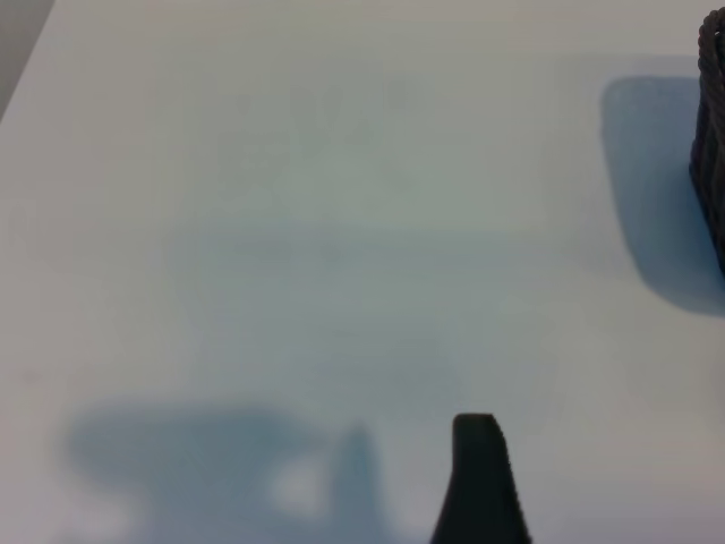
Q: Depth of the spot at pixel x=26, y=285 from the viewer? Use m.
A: 0.331
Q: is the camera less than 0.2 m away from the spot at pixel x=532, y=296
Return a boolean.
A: false
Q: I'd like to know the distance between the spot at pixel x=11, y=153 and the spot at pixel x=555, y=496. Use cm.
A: 37.9
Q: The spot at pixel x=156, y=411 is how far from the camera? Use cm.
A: 29.6
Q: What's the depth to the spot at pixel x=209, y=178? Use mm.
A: 374
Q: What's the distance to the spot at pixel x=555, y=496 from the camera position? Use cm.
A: 27.9
